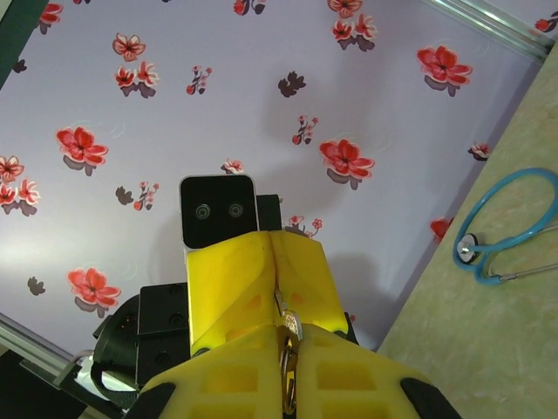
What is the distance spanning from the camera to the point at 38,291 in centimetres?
70.8

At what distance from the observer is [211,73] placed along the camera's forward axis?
2.320 feet

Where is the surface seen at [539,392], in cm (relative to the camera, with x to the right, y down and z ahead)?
(22.6, 16.0, 29.5)

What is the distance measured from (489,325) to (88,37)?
87.9 centimetres

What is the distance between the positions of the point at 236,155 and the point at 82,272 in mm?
406

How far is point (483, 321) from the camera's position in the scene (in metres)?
0.405

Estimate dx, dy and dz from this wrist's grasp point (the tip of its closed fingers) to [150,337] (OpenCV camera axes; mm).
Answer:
(-59, 19, 55)

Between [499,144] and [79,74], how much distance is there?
0.840 meters

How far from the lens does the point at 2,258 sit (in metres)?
0.708

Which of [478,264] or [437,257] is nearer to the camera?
[478,264]

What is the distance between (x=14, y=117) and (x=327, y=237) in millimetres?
708

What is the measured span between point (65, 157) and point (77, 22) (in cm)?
28.8

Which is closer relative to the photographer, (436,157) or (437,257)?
(437,257)

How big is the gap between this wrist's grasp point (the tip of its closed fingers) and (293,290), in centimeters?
1.4

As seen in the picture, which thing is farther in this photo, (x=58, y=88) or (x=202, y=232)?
(x=58, y=88)

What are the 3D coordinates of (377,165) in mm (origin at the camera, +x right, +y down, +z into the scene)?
(197, -92, 699)

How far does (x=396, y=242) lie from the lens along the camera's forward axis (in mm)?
697

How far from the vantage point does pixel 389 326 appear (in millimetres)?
695

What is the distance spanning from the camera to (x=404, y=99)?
69.7 centimetres

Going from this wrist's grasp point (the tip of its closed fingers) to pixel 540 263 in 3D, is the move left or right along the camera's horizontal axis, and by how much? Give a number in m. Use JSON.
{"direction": "right", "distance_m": 0.284}

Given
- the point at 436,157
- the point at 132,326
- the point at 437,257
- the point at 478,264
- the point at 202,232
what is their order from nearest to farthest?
1. the point at 202,232
2. the point at 132,326
3. the point at 478,264
4. the point at 437,257
5. the point at 436,157

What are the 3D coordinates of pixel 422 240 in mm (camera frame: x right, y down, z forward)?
(289, 62, 695)

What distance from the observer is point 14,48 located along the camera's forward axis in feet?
2.332

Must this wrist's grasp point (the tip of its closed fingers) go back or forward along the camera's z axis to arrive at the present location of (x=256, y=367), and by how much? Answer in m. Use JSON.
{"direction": "back", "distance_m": 0.023}

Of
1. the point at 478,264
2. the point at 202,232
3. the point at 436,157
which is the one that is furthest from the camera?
the point at 436,157

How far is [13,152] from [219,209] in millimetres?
756

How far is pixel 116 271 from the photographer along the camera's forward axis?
0.705 metres
